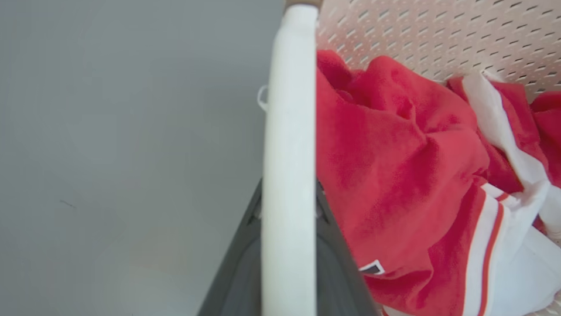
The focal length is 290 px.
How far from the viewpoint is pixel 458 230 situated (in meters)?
0.150

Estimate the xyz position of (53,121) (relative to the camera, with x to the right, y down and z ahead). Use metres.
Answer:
(-0.196, -0.032, 0.240)

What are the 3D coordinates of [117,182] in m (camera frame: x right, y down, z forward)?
(-0.138, 0.021, 0.237)

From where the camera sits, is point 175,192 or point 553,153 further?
point 175,192

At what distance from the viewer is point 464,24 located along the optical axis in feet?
0.529

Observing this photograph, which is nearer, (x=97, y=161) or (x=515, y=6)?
(x=515, y=6)

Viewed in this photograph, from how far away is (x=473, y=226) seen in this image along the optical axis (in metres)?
0.148

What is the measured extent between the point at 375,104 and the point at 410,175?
0.126ft

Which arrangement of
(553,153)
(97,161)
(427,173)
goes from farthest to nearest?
(97,161) > (553,153) > (427,173)

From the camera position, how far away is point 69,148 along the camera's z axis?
0.779ft

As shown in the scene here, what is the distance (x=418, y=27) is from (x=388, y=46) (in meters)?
0.019

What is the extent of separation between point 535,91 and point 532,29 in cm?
5.2

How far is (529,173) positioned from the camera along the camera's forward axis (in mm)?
157

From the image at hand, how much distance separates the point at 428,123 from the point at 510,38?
0.080 meters

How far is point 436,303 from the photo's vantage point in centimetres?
15.2

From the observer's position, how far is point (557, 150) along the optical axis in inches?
6.32

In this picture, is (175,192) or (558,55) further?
(175,192)

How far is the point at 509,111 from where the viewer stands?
18.0 cm

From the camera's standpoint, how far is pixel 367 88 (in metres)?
0.141

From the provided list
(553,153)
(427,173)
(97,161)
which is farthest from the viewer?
(97,161)

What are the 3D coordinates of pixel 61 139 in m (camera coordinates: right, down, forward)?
(-0.188, -0.016, 0.238)

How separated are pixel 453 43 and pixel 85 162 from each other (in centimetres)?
28.6

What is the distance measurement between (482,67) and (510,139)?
0.165ft
